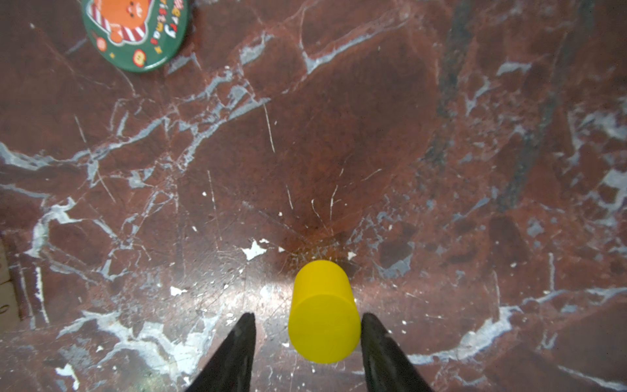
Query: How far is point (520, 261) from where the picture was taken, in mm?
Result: 115 mm, roughly.
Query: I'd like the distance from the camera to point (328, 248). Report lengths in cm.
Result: About 11.7 cm.
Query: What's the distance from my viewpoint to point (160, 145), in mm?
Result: The camera is 112 mm from point (160, 145).
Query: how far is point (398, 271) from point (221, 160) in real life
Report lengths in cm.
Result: Just about 10.7 cm.
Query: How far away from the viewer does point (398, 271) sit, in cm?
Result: Roughly 11.8 cm from the viewpoint.
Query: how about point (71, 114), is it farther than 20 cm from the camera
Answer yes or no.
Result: no
